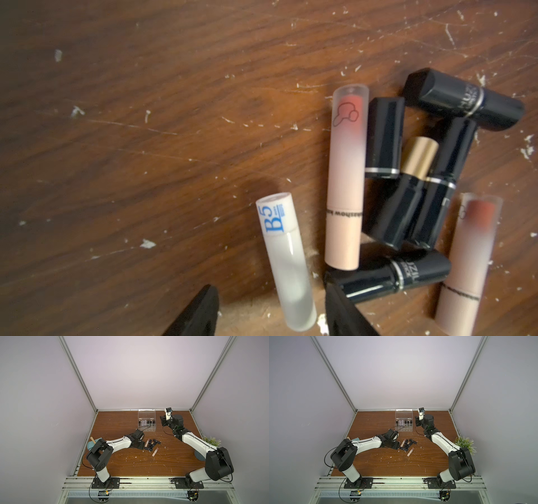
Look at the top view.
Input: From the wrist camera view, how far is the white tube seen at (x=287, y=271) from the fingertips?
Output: Distance is 0.5 inches.
